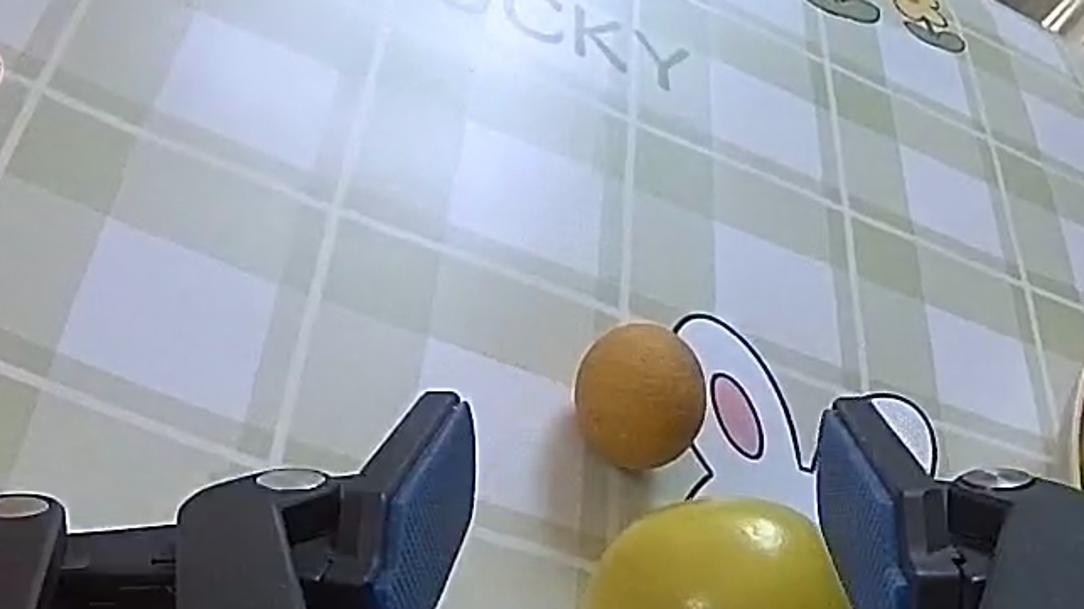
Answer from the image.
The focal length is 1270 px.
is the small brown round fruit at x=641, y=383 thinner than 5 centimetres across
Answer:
yep
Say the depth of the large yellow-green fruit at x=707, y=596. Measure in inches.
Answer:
about 7 inches
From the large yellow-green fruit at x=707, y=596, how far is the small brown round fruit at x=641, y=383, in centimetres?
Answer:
about 5 centimetres
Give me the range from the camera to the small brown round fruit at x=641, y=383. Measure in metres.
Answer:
about 0.23 metres
